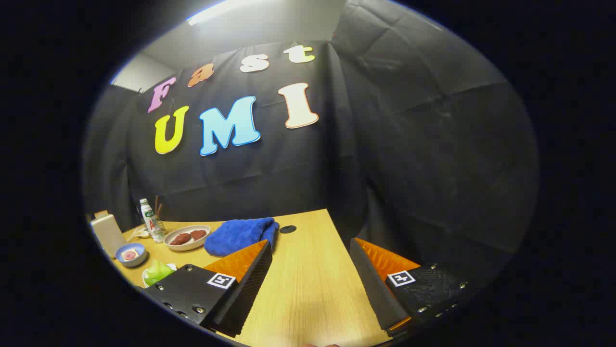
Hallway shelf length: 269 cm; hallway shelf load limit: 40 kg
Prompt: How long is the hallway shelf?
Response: The hallway shelf is 269 cm long.

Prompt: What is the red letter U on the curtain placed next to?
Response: The letter U is yellow, not red, and it is next to a blue letter M.

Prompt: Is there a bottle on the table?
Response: Yes, there is.

Prompt: How far into the scene is the spot at pixel (400, 241), counting from the camera (centimeters)?
Response: approximately 52.3 cm

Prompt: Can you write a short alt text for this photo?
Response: A wide-angle view of a gripper over a wooden table with a few items on it, in front of a dark curtain with colorful letters.

Prompt: Under 130 cm from the camera, the spot at pixel (269, 67)?
Response: yes

Prompt: distance camera the spot at pixel (393, 200)
Give it in centimeters.
Response: approximately 55.9 cm

